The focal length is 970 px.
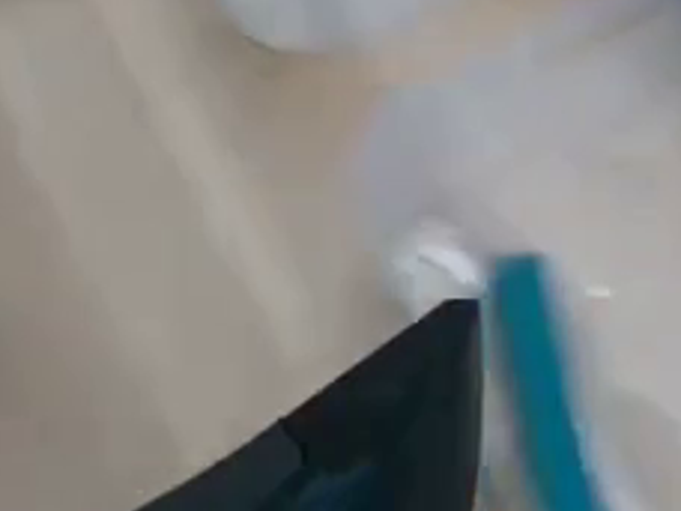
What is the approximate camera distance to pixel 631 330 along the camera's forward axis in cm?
26.6

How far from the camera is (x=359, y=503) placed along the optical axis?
6.8 centimetres

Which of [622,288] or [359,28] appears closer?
[622,288]

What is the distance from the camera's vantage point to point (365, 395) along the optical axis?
0.082 m

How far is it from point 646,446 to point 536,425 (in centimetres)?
4.3

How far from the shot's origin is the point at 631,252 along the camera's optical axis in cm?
27.1

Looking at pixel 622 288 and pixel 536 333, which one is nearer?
pixel 536 333

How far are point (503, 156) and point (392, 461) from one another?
215 millimetres

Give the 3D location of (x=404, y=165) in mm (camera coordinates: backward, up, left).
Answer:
(-280, 26, -19)

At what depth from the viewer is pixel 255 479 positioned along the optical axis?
2.75 inches

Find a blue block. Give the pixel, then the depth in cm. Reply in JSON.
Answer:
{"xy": [548, 422], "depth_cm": 23.4}

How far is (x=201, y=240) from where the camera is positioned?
277mm

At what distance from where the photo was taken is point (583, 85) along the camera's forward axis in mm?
284

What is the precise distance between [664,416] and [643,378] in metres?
0.012

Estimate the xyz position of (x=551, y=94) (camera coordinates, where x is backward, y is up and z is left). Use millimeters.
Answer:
(-284, 48, -63)

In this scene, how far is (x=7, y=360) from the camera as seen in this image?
10.69 inches

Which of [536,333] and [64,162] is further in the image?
[64,162]

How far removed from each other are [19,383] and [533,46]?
0.167 m
